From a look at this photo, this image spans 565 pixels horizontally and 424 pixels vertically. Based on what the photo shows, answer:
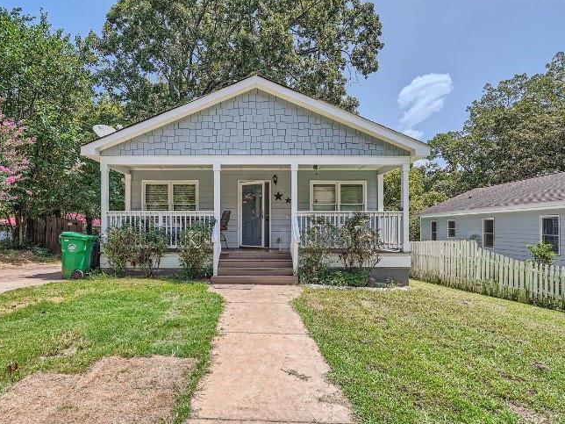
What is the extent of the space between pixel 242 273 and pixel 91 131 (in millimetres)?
13014

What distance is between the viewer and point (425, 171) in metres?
37.3

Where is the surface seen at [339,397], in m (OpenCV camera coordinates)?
(0.50, 1.66, 3.44)

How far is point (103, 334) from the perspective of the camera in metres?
4.83

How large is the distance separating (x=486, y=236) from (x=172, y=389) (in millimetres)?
17076

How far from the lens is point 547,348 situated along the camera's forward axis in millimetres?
5186

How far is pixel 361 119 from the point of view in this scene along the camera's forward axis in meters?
10.3

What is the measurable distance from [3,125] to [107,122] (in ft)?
21.9

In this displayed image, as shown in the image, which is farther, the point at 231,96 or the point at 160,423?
the point at 231,96

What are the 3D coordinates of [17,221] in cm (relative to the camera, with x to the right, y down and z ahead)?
(-1316, 48, 1764)

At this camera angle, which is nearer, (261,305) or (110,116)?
(261,305)

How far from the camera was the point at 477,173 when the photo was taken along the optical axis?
98.9 feet

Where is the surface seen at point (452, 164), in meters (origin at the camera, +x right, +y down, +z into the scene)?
(15.25, -4.31, 34.91)

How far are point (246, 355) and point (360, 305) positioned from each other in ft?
11.2

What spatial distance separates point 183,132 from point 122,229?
3.16m

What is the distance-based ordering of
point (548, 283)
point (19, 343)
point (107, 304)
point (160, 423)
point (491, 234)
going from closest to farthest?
point (160, 423), point (19, 343), point (107, 304), point (548, 283), point (491, 234)

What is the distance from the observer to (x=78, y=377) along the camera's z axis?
140 inches

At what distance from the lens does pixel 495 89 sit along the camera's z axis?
33.9 m

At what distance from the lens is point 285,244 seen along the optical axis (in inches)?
489

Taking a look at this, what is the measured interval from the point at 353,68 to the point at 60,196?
17.1 meters

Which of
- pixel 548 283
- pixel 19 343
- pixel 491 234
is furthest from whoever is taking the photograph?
pixel 491 234

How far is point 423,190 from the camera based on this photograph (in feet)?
108

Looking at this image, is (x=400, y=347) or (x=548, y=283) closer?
(x=400, y=347)
